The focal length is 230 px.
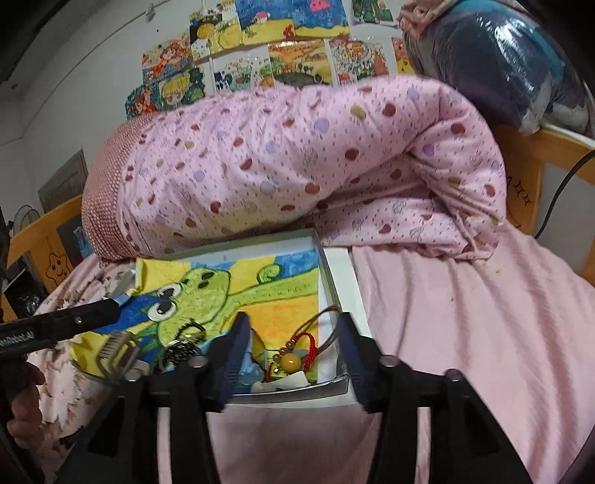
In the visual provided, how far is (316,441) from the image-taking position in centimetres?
13.2

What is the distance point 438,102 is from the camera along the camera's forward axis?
0.193 meters

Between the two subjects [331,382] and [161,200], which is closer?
[331,382]

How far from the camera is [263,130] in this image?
0.280 metres

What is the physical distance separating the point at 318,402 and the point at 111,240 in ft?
1.730

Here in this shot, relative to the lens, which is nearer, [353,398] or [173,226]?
[353,398]

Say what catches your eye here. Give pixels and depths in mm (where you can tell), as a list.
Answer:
- grey hair comb (119, 348): 177 mm
- rolled pink dotted quilt (297, 164): 266 mm
- red cord bracelet (297, 348)

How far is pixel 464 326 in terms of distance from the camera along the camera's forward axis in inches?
6.76

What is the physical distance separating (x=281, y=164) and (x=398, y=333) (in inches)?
9.18

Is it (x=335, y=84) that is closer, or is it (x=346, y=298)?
(x=346, y=298)

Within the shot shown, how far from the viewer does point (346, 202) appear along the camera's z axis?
35.7cm

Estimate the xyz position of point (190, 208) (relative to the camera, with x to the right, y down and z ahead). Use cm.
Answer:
(-16.0, -7.9, 32.4)

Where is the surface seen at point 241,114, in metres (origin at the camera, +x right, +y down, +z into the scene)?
(-0.088, -0.242, 0.322)

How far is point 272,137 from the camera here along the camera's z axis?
267mm

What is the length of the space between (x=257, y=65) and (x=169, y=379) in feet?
3.731

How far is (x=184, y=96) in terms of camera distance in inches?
31.52

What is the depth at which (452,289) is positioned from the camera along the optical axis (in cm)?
22.1

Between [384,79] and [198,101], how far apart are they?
1.403 ft
